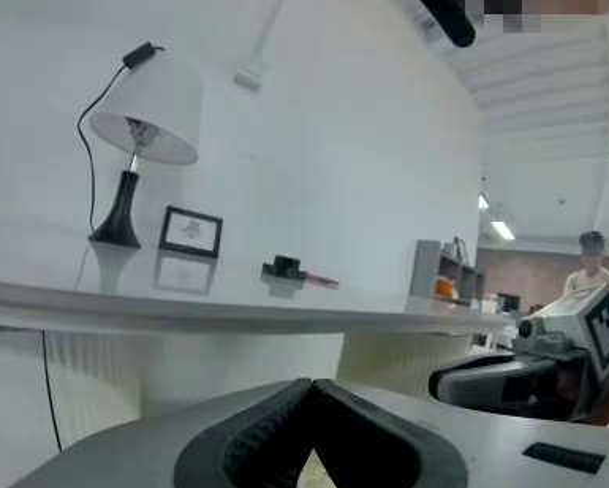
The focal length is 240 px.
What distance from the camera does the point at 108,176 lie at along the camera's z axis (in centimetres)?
47.9

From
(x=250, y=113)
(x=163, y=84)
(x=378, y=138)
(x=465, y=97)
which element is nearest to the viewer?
(x=163, y=84)

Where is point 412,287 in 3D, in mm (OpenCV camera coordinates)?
(555, 219, 1156)

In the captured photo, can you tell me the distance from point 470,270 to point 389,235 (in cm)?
80.3

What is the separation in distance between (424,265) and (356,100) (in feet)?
2.741

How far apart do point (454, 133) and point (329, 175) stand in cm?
125.7

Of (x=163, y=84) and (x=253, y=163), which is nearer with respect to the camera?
(x=163, y=84)

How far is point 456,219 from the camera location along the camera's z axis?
57.76 inches

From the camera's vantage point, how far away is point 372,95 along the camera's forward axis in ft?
3.203

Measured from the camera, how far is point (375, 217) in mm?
996

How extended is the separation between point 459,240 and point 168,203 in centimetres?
166.8

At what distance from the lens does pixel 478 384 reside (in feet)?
0.438

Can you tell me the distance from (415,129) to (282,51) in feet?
2.630

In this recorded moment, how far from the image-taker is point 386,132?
3.388 ft

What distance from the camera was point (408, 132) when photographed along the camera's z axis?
1132 millimetres

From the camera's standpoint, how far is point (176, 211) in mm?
569

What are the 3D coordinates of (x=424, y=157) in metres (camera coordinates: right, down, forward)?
(0.661, -0.486, 1.219)

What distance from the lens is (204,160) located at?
2.015ft

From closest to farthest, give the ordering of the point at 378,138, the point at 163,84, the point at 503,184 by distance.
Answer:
the point at 163,84 < the point at 378,138 < the point at 503,184

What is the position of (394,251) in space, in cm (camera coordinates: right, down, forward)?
(42.0, 3.0, 107.5)

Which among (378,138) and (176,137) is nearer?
(176,137)

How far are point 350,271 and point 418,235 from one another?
523 millimetres

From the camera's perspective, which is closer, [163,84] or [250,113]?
[163,84]
